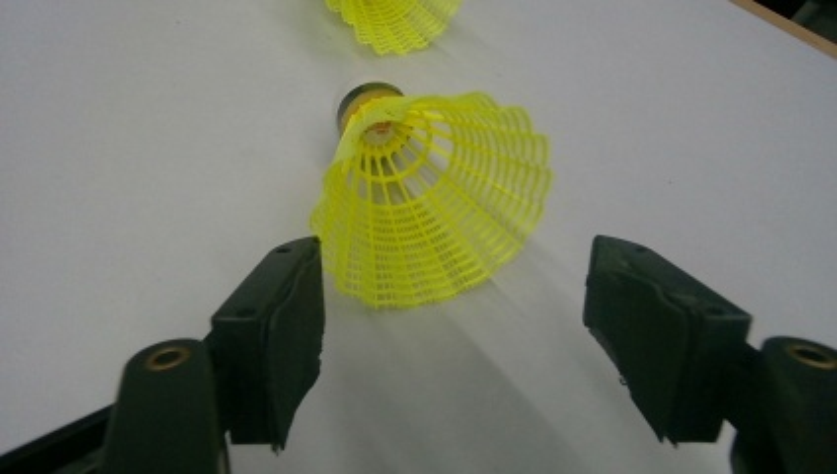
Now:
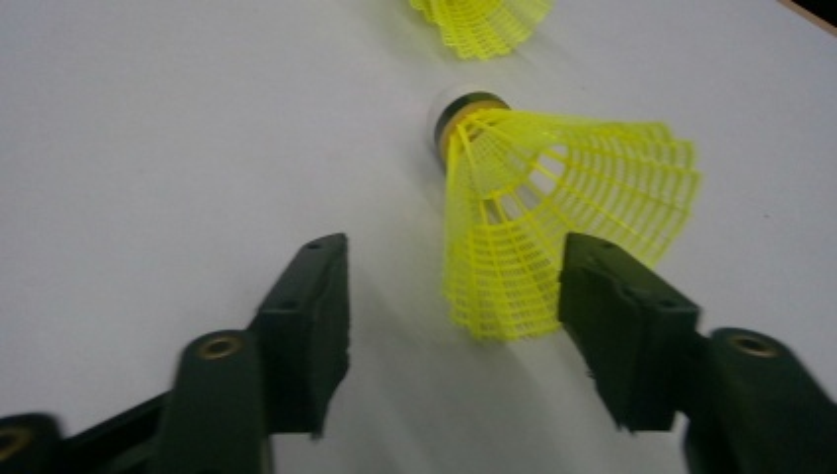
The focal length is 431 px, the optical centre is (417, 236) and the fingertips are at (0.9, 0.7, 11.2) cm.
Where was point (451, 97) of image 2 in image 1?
[348, 89]
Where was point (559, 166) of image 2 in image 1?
[449, 144]
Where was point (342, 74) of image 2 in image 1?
[260, 75]
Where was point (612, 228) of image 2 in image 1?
[499, 195]
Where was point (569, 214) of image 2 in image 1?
[463, 187]
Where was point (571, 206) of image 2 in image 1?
[464, 179]
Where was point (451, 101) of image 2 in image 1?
[347, 93]
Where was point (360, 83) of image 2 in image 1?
[277, 83]
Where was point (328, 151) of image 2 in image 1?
[244, 147]
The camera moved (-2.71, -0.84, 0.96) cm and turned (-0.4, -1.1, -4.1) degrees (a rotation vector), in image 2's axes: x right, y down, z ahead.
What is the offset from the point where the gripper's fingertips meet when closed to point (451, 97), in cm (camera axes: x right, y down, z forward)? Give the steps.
Match in image 1: (348, 89)
Lens distortion: small
Corrected for the turn = (348, 89) rotated by (0.4, 1.1, 4.1) degrees = (367, 82)
Disparity in x = 367 - 451 = -84 px
Pixels from centre = 367 - 417 = -50 px
Depth = (focal length * move right - pixels from centre * move ahead) / disparity = (431 * (-2.71) - (-50) * 0.96) / (-84) = (-1168.01 - (-48)) / (-84) = -1120.01 / (-84) = 13.3 cm
Right of the camera = (x - centre x) * depth / focal length = (451 - 417) * 13.3 / 431 = 1.0 cm
Down from the camera = (y - centre y) * depth / focal length = (97 - 236) * 13.3 / 431 = -4.3 cm
Offset = (right, down, depth) - fingertips = (1.0, -4.3, 13.3) - (0.9, 0.7, 11.2) = (0.1, -5.0, 2.1) cm
Between the fingers? no
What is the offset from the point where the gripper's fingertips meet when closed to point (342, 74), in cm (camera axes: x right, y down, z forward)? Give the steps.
Match in image 1: (260, 75)
Lens distortion: small
Corrected for the turn = (260, 75) rotated by (0.4, 1.1, 4.1) degrees = (281, 62)
Disparity in x = 281 - 342 = -61 px
Pixels from centre = 281 - 417 = -136 px
Depth = (focal length * move right - pixels from centre * move ahead) / disparity = (431 * (-2.71) - (-136) * 0.96) / (-61) = (-1168.01 - (-130.56)) / (-61) = -1037.45 / (-61) = 17.0 cm
Right of the camera = (x - centre x) * depth / focal length = (342 - 417) * 17.0 / 431 = -3.0 cm
Down from the camera = (y - centre y) * depth / focal length = (74 - 236) * 17.0 / 431 = -6.4 cm
Offset = (right, down, depth) - fingertips = (-3.0, -6.4, 17.0) - (0.9, 0.7, 11.2) = (-3.9, -7.1, 5.8) cm
Between the fingers? no
